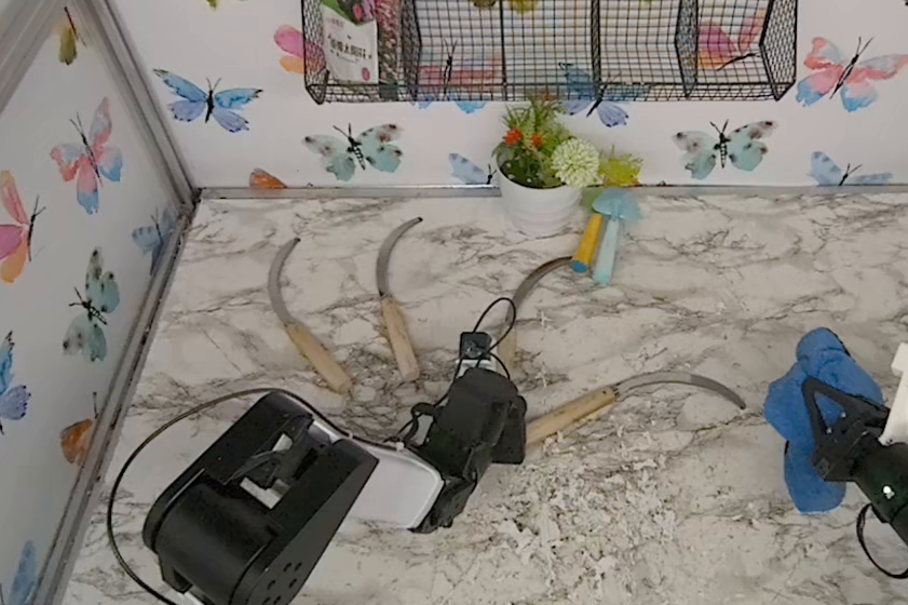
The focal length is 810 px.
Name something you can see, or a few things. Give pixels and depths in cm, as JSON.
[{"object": "white pot with plant", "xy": [547, 172], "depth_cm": 107.1}]
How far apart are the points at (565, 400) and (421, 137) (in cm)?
43.2
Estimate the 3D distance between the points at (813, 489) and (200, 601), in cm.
55.4
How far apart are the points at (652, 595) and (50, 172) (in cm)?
84.8
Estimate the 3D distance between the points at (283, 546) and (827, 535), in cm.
64.2
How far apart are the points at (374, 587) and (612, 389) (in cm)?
35.6
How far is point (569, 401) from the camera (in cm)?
100.3
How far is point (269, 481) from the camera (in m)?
0.562
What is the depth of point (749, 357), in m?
1.046
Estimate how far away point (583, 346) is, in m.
1.058
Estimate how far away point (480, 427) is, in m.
0.780
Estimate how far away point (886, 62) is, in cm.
111.1
